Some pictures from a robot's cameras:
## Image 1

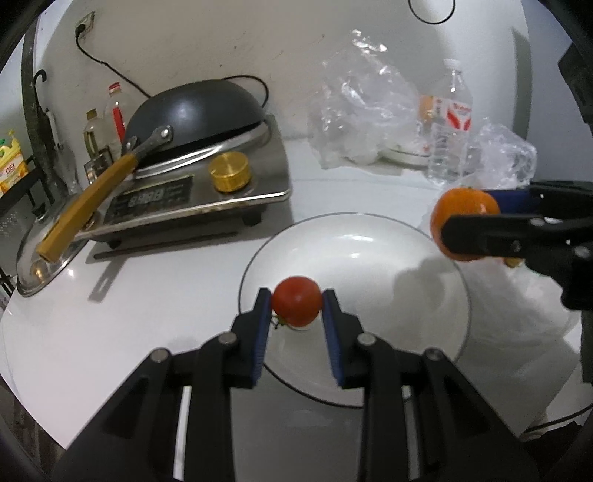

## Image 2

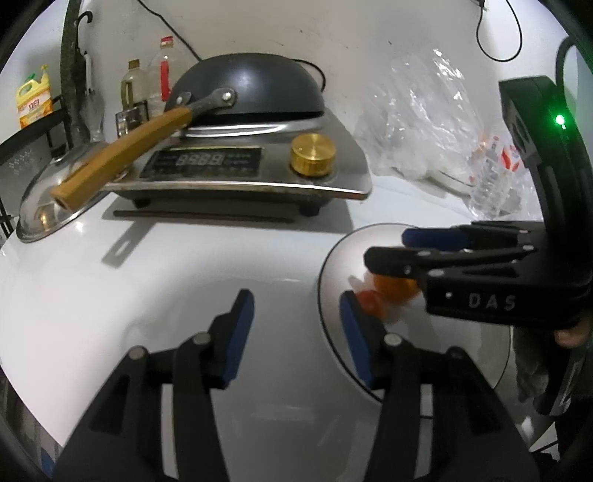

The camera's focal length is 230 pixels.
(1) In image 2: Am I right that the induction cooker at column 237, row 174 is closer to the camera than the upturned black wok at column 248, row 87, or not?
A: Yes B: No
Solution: A
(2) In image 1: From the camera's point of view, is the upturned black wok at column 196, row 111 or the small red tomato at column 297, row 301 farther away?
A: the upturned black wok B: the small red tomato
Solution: A
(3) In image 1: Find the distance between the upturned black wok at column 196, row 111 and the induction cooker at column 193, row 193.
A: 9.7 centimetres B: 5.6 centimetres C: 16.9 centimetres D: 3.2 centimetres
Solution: C
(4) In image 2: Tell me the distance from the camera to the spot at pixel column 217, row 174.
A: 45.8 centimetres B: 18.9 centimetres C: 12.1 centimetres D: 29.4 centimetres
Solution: B
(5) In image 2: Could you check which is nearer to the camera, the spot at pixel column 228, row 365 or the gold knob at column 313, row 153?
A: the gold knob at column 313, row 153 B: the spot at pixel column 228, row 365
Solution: B
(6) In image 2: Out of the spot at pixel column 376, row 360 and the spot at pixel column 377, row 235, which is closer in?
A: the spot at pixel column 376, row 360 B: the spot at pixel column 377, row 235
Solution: A
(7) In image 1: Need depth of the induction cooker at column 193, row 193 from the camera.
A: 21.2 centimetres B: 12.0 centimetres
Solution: A
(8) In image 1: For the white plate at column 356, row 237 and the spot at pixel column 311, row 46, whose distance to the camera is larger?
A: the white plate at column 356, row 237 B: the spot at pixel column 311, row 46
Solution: B
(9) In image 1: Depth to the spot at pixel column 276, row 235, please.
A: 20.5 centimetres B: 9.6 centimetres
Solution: A
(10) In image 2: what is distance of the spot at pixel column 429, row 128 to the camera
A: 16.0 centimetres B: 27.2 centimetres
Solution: B
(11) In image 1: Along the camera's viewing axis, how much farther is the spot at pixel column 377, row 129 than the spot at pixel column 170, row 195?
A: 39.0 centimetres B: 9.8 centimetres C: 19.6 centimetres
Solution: B
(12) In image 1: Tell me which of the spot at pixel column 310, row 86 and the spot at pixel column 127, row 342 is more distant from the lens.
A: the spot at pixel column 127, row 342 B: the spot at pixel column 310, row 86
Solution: B
